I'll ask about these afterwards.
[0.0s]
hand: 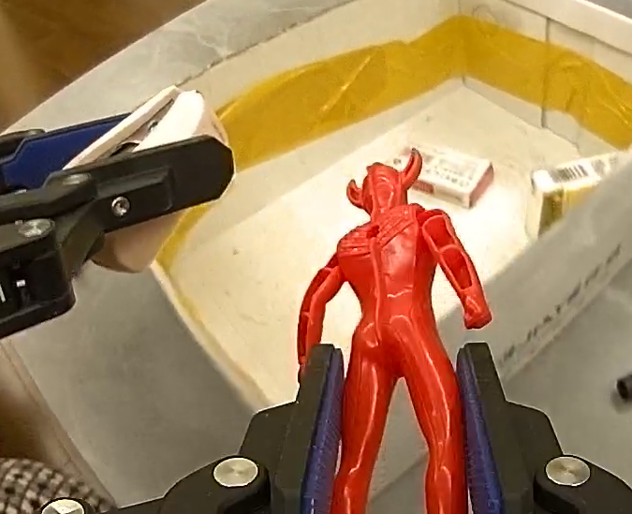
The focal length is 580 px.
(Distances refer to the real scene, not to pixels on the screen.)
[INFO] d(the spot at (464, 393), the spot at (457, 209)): 295 mm
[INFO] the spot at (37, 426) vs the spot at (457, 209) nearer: the spot at (457, 209)
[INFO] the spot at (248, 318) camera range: 365 mm
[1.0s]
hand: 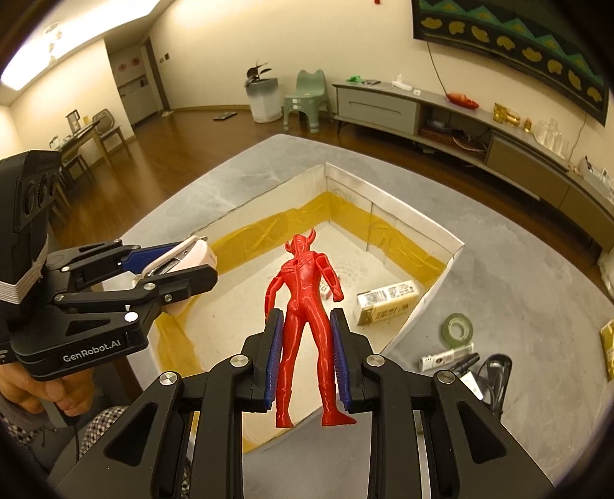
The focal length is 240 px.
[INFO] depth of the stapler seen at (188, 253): 152 mm
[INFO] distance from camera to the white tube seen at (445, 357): 233 mm
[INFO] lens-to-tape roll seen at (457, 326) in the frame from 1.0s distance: 259 mm
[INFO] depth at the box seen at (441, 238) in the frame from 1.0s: 228 mm
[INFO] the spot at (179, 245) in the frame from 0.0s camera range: 402 mm
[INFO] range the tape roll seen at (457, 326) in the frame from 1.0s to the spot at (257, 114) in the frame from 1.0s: 2470 mm
